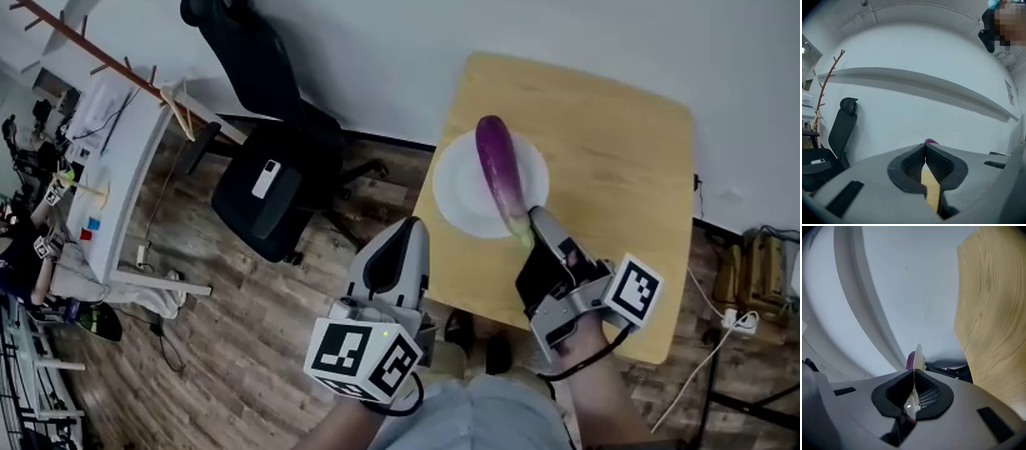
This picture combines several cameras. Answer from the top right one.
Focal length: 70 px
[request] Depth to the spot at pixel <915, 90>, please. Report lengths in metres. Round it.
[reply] about 0.70 m
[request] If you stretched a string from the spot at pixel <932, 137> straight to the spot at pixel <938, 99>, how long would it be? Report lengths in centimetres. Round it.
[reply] about 42 cm
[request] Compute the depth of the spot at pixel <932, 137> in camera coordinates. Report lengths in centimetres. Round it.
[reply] about 62 cm
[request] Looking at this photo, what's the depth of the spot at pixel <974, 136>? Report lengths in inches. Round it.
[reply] about 23 in
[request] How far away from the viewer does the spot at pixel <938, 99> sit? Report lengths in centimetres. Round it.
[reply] about 68 cm
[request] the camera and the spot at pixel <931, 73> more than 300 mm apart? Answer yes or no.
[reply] yes
